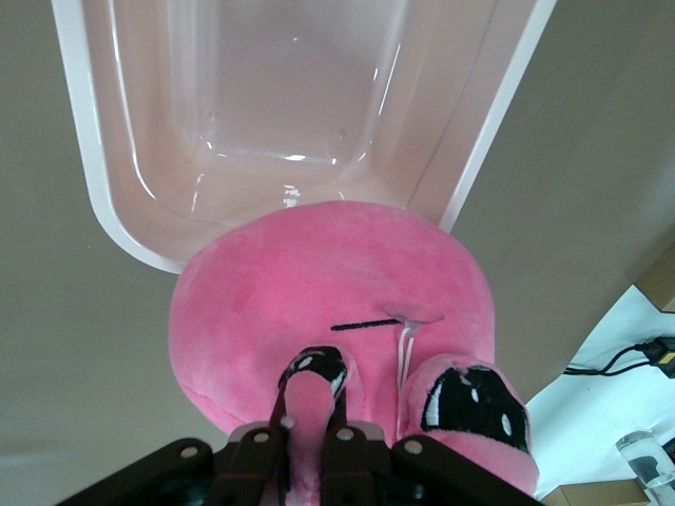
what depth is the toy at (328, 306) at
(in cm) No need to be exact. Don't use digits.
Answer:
eighteen centimetres
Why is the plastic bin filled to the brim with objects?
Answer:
The plastic bin is not filled to the brim; its visible interior appears empty.
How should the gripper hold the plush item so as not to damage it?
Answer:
Grip the soft fabric gently and avoid pulling on the loose threads or tag.
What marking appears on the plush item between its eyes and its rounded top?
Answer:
A short, dark straight line
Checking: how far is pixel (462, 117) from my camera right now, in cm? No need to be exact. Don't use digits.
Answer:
twenty-seven centimetres
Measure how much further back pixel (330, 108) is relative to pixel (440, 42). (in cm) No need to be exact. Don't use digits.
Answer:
six centimetres
